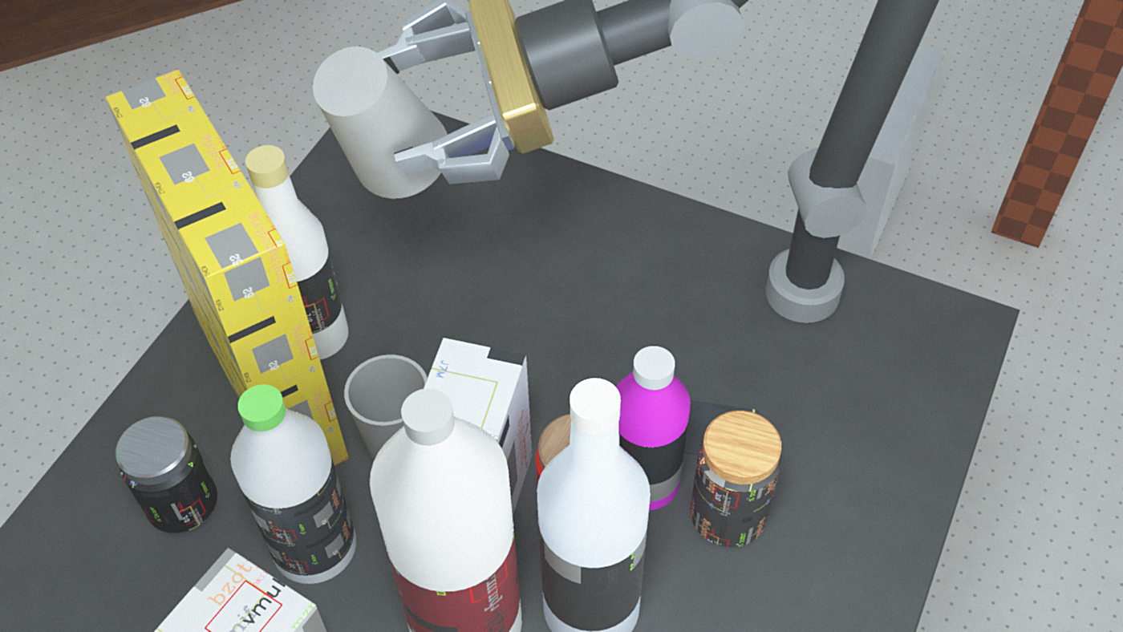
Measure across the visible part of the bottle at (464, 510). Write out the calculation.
Physical size ≈ 8.5 cm
Edges: (379, 519), (511, 506)
Size in the image = √((511 − 379)² + (519 − 506)²) = 133 px
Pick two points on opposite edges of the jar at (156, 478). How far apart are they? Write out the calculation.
Physical size ≈ 5.8 cm
Edges: (131, 491), (202, 456)
Size in the image = √((202 − 131)² + (491 − 456)²) = 79 px
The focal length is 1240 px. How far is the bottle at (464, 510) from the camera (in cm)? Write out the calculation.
Distance = focal length × physical size / size in the image = 1240 × 8.5 / 133 = 79.2 cm
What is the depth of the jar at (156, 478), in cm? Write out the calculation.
Distance = focal length × physical size / size in the image = 1240 × 5.8 / 79 = 91.0 cm
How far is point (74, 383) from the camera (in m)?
2.254
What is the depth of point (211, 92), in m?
2.705
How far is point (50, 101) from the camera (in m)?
2.694
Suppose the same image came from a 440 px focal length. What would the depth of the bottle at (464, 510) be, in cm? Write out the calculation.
Distance = focal length × physical size / size in the image = 440 × 8.5 / 133 = 28.1 cm
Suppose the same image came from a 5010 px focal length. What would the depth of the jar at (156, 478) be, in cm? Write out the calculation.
Distance = focal length × physical size / size in the image = 5010 × 5.8 / 79 = 367.8 cm
